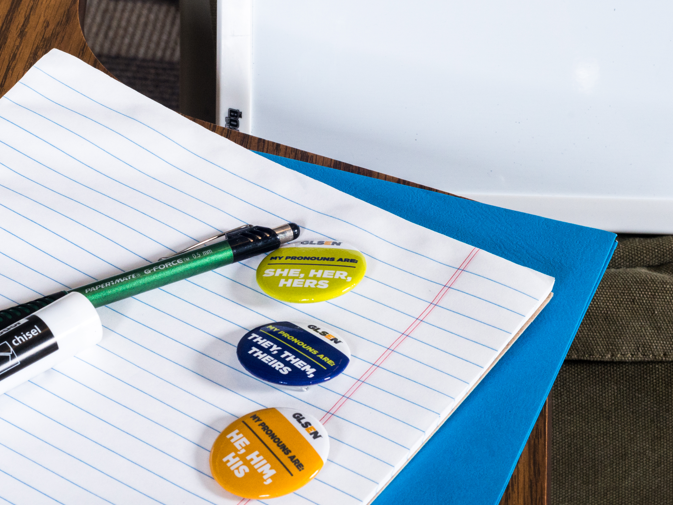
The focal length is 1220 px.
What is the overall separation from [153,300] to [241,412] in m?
0.07

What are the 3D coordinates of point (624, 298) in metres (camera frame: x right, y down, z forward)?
(0.16, 0.03, 0.69)

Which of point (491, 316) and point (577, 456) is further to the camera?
point (577, 456)

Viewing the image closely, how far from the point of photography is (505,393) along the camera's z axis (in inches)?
17.6

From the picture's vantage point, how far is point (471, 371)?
0.45m

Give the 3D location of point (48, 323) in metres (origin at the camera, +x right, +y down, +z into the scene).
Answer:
(-0.10, 0.03, 0.44)

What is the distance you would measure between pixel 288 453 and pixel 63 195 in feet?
0.52

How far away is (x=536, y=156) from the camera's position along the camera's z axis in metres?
0.69

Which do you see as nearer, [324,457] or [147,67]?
[324,457]

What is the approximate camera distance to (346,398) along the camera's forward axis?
0.44m

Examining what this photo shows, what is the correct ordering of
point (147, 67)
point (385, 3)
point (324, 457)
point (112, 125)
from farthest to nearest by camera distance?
point (147, 67) → point (385, 3) → point (112, 125) → point (324, 457)

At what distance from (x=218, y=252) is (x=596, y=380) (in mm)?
339

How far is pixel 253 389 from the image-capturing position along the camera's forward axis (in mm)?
439

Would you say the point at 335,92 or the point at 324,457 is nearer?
the point at 324,457

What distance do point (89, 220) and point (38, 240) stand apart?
0.9 inches

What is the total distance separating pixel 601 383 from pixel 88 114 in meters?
0.36

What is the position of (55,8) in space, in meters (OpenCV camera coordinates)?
(-0.14, -0.13, 0.62)

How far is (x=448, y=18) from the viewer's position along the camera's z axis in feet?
2.19

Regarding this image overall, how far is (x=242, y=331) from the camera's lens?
460mm

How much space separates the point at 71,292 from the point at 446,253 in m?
0.15

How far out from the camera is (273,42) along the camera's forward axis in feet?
2.21

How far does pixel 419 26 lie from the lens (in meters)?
0.67

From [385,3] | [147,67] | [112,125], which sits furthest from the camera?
[147,67]
